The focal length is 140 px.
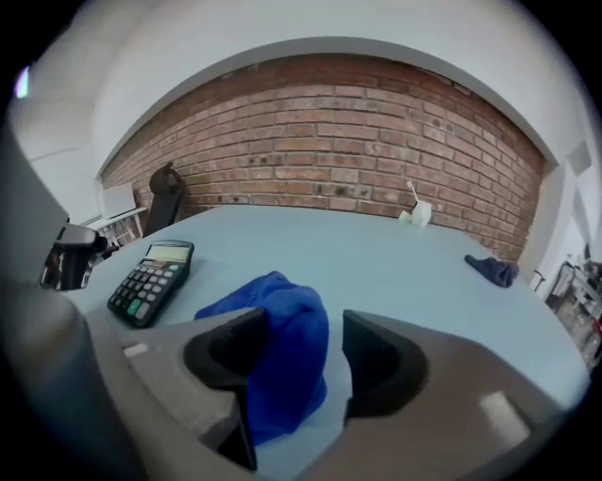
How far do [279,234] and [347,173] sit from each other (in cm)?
37.5

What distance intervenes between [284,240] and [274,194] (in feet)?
1.158

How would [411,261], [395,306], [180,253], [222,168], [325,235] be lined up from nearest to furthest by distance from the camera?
[395,306], [180,253], [411,261], [325,235], [222,168]

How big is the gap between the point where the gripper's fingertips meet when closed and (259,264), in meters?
0.159

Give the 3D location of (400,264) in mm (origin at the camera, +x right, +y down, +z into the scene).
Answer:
(197, 51, 250)

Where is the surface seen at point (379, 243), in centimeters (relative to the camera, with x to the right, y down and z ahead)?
(19.5, 1.1, 33.1)

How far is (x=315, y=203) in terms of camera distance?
0.597 meters

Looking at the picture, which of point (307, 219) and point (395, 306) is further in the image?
point (307, 219)

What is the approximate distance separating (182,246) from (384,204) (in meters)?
0.654

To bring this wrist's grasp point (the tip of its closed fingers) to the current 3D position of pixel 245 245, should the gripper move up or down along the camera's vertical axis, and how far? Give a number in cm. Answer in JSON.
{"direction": "up", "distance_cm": 3.8}

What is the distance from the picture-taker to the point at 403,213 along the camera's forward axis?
521 millimetres

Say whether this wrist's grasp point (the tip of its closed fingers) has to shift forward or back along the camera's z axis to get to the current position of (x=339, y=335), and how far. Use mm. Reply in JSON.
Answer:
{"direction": "forward", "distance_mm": 35}

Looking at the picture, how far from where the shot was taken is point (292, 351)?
0.261 ft

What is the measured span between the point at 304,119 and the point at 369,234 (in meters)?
0.501

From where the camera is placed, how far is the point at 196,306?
0.155 metres

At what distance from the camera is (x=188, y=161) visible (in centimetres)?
63.2

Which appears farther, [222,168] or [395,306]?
[222,168]

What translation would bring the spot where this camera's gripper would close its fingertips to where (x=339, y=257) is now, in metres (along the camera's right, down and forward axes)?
(0.081, -0.016, 0.169)

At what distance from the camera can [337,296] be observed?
18.6cm

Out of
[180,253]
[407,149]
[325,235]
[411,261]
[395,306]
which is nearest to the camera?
[395,306]

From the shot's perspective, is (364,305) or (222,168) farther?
(222,168)

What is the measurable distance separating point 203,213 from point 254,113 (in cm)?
49.4

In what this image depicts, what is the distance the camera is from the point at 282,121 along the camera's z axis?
482mm

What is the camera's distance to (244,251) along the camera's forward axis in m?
0.290

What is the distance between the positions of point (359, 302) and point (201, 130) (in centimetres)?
97.3

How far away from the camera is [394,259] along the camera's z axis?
267 mm

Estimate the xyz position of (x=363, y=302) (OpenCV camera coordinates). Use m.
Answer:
(0.083, 0.086, 0.173)
